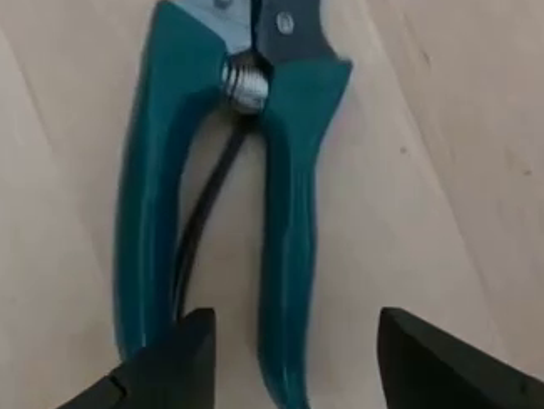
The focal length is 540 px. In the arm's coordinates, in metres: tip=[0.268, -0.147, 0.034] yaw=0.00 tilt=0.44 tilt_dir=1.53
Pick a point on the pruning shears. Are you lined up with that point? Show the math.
Pruning shears: at (231, 150)
Going straight down, the gripper lands at: (284, 319)
Offset right in the image ≈ -0.012 m
Offset up in the image ≈ 0.045 m
Image right, in the arm's axes = (cos(yaw), sin(yaw)) = (cos(0.00), sin(0.00)) = (1.000, 0.000)
Image up, in the arm's axes = (-sin(yaw), cos(yaw)) = (0.000, 1.000)
Move = offset right × image right + offset up × image up = -0.012 × (1.000, 0.000) + 0.045 × (0.000, 1.000) = (-0.012, 0.045) m
New position = tip + move = (0.268, -0.147) + (-0.012, 0.045) = (0.256, -0.102) m
Length of the move = √((-0.012)² + 0.045²) = 0.047 m
Lined up (within 0.02 m)? 0.047 ≥ 0.02, so no
